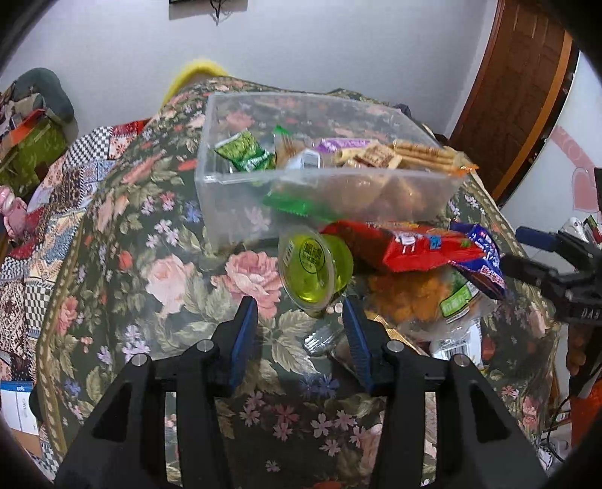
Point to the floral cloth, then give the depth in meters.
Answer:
[124, 211], 0.187 meters

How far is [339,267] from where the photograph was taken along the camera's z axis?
0.493ft

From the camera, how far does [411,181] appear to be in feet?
0.567

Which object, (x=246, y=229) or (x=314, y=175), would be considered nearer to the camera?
(x=314, y=175)

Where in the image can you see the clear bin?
[324, 177]

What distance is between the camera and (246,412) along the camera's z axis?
0.379 ft

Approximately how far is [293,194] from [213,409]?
13.3 cm

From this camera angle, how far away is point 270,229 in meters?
0.183

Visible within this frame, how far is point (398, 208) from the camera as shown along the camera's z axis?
20.7 centimetres

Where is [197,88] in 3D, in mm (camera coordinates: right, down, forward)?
(-241, -360, 408)

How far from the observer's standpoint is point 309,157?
0.178 metres

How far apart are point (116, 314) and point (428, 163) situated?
31.1 centimetres

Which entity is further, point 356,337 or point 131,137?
point 131,137

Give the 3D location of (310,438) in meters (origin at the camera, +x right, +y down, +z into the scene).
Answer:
(0.006, 0.125, 0.108)

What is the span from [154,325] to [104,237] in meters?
0.158

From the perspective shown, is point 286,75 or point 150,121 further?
point 286,75

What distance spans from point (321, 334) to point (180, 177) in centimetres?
21.2

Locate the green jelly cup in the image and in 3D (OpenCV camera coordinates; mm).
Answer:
[315, 273], at (9, 19, 144)

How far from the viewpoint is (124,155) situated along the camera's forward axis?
1.006 ft

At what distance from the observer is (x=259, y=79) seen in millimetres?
1095
